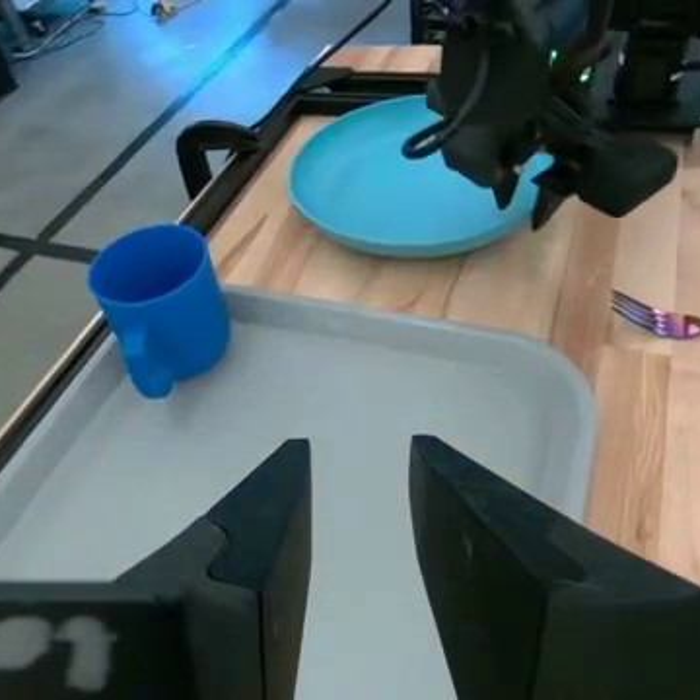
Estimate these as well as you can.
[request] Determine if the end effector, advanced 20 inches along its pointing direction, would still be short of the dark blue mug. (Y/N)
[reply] N
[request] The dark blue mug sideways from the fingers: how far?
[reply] left: 4.5 inches
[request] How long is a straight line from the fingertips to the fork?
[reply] about 17.0 inches
